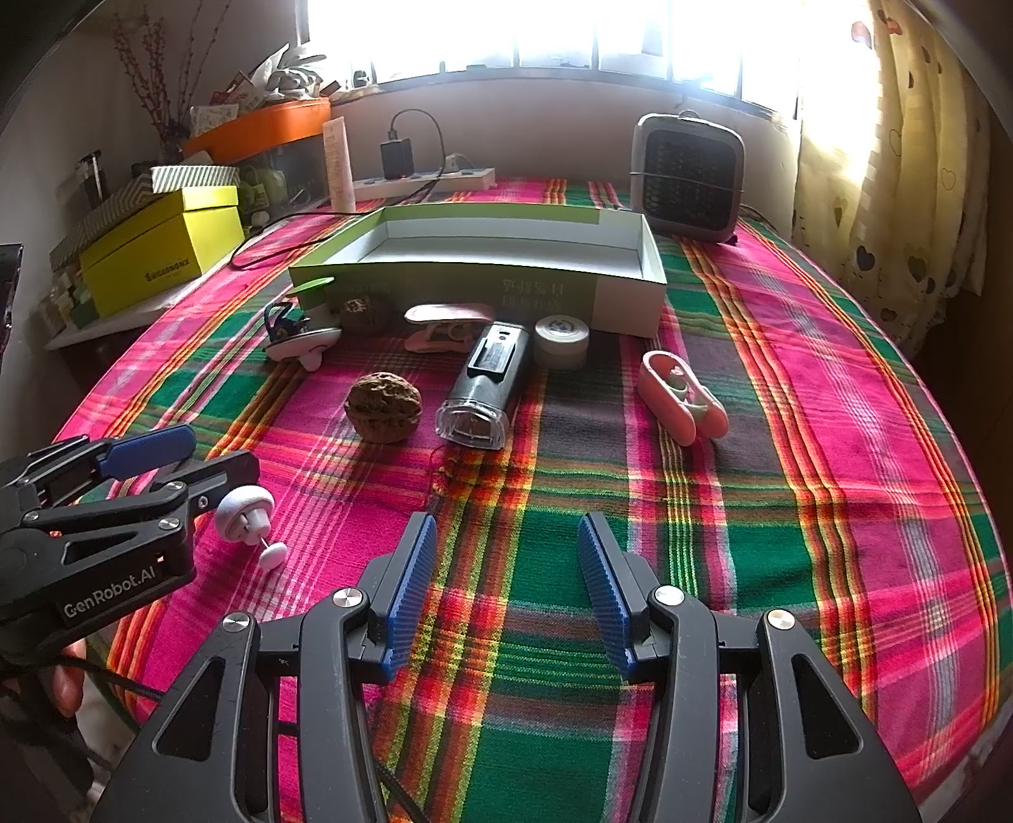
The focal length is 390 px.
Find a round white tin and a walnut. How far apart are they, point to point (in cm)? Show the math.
Round white tin: at (561, 339), depth ≈ 17.7 cm
Walnut: at (383, 405), depth ≈ 14.4 cm
Offset across the image ≈ 7.9 cm
Depth offset = 17.7 - 14.4 = 3.3 cm
Total distance = √(offset across the image² + depth offset²) = √(7.9² + 3.3²) = 8.6 cm
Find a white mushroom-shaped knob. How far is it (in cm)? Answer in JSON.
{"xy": [244, 516], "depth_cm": 11.3}
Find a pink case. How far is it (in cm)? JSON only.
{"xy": [681, 395], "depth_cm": 15.5}
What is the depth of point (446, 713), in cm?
8.6
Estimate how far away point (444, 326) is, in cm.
19.2
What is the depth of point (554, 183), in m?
0.533
